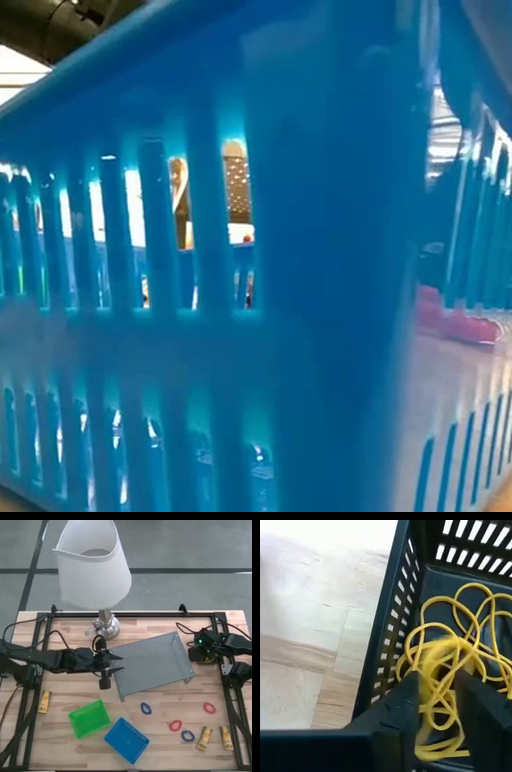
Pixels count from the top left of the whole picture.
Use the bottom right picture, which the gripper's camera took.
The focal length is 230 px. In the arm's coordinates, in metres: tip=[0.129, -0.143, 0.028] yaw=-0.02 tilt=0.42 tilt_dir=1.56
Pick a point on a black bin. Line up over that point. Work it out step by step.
Black bin: pixel (407, 583)
Where the gripper would land: (437, 678)
Gap right in the picture ~ -0.018 m
Gap up in the picture ~ 0.052 m
Picture right, in the arm's axes = (cos(yaw), sin(yaw)) = (cos(-0.02), sin(-0.02)) = (1.000, -0.020)
Picture up, in the arm's axes = (-sin(yaw), cos(yaw)) = (0.020, 1.000)
Move = gap right * picture right + gap up * picture up = -0.018 * (1.000, -0.020) + 0.052 * (0.020, 1.000) = (-0.017, 0.052) m
New position = tip + move = (0.129, -0.143) + (-0.017, 0.052) = (0.112, -0.091) m
Distance to move = sqrt((-0.017)**2 + 0.052**2) = 0.055 m
Already lined up (within 0.02 m)? 0.055 >= 0.02, so no
